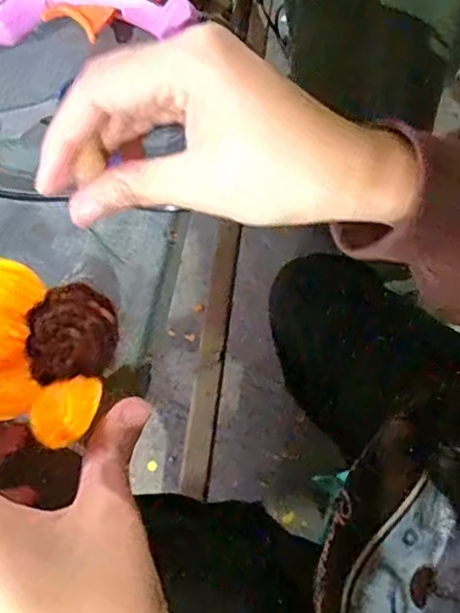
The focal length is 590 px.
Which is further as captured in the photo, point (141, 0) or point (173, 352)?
point (173, 352)

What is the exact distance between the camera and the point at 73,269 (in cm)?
29.1

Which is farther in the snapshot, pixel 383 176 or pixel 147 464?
pixel 147 464

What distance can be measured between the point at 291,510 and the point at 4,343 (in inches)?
31.27

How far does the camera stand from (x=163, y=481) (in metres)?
1.010

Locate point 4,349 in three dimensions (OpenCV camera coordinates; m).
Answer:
(-0.090, 0.017, 0.250)

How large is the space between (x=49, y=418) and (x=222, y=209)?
104mm

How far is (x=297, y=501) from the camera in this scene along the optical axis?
3.178ft

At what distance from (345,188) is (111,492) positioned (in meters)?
0.140

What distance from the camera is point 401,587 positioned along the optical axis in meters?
0.359

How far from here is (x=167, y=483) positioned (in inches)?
39.78

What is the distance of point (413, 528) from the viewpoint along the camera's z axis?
0.372m

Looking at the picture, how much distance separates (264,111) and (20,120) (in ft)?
0.548

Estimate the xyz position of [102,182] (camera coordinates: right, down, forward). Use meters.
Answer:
(-0.049, -0.048, 0.229)

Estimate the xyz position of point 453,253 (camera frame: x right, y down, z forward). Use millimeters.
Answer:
(100, -24, 257)

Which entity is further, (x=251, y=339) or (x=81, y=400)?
(x=251, y=339)

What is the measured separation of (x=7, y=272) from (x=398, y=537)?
278 mm

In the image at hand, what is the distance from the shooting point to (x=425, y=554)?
0.362 m

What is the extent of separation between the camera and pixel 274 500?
0.970 metres

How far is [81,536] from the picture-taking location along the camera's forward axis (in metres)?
0.206

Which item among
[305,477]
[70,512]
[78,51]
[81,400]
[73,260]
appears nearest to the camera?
[70,512]

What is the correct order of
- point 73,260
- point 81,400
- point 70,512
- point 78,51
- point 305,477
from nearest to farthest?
point 70,512 < point 81,400 < point 73,260 < point 78,51 < point 305,477

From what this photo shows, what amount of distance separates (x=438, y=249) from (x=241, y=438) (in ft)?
2.567
